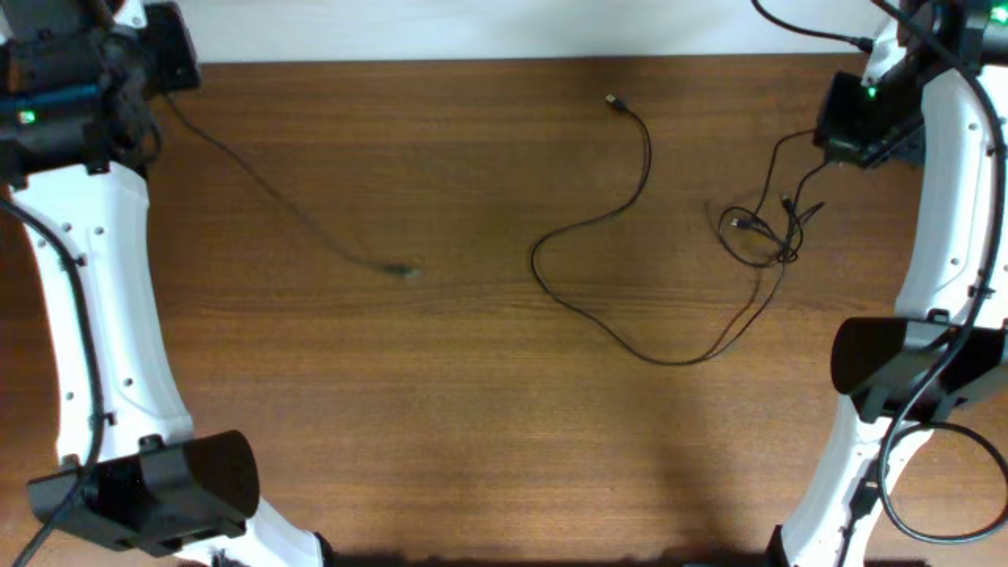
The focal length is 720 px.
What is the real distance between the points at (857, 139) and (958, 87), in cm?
17.3
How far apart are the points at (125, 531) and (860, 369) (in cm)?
52.9
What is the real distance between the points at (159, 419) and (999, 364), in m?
0.543
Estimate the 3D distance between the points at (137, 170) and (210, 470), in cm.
20.3
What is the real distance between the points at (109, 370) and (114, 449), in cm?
4.6
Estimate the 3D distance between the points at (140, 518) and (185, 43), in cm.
37.7
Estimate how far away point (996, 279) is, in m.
0.487
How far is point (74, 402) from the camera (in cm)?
42.1
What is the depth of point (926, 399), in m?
0.553
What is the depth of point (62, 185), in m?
0.436
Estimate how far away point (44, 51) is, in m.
0.469
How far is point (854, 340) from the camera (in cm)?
56.7
